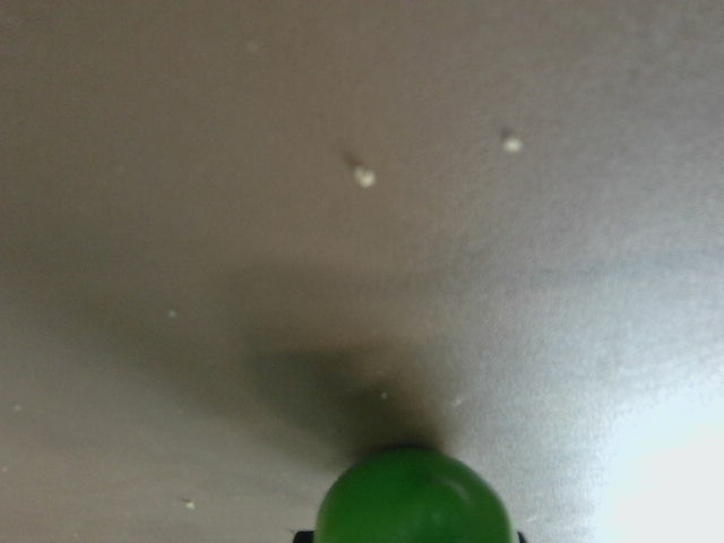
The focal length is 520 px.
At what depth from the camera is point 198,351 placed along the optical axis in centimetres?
11.0

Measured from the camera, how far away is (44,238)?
86 millimetres

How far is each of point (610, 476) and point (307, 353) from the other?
10.5 centimetres

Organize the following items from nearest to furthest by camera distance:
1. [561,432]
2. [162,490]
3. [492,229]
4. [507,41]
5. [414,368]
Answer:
[507,41], [492,229], [414,368], [561,432], [162,490]

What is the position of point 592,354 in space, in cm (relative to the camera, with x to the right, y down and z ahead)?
(4.7, 1.7, 10.7)

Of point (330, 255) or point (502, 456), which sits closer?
point (330, 255)

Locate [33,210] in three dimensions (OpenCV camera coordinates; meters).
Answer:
(-0.052, -0.009, 0.082)

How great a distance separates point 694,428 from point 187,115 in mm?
136

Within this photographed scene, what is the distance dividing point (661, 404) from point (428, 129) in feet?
0.31

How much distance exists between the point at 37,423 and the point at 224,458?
1.97 inches

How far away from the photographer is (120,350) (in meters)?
0.11

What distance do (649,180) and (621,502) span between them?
0.448 feet

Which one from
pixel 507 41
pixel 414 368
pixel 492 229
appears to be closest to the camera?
pixel 507 41

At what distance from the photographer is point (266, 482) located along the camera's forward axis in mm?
164

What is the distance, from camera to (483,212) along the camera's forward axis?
0.08 metres

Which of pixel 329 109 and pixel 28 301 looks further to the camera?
pixel 28 301

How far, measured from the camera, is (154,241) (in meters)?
0.09

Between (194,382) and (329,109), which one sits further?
(194,382)

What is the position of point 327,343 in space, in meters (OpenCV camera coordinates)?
(-0.007, 0.015, 0.107)

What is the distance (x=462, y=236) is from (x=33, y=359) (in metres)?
0.10

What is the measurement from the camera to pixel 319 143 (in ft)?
0.23

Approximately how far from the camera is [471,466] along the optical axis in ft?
0.50

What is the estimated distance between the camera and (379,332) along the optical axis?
0.10 metres
